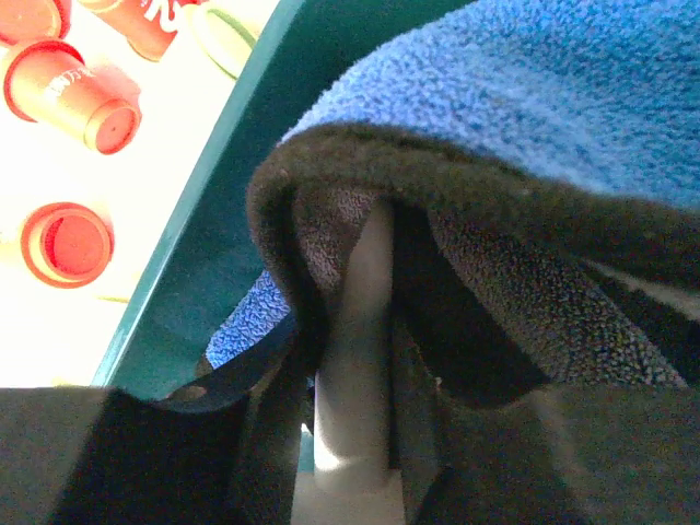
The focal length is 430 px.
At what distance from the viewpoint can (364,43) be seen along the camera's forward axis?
110 millimetres

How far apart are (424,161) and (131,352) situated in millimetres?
96

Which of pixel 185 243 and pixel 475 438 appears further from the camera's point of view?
pixel 185 243

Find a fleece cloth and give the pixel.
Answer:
(525, 98)

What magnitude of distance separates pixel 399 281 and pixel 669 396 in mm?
90

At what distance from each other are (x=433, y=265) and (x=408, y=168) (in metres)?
0.057

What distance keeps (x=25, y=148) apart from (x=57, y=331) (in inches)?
3.50

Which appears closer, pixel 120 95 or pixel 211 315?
pixel 211 315

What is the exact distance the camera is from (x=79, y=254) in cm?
17.6

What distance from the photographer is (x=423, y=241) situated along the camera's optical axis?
0.397 ft

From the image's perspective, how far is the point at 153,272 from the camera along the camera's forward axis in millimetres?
108

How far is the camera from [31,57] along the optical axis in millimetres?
161

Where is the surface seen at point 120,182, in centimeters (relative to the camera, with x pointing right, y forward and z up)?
(-10.2, 18.7, 3.7)

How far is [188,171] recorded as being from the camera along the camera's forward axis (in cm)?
17.7

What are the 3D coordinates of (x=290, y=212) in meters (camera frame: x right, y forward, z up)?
(-0.013, 0.087, 0.011)

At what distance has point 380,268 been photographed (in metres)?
0.116

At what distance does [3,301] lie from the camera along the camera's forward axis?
0.214 m

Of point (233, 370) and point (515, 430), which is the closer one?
point (515, 430)
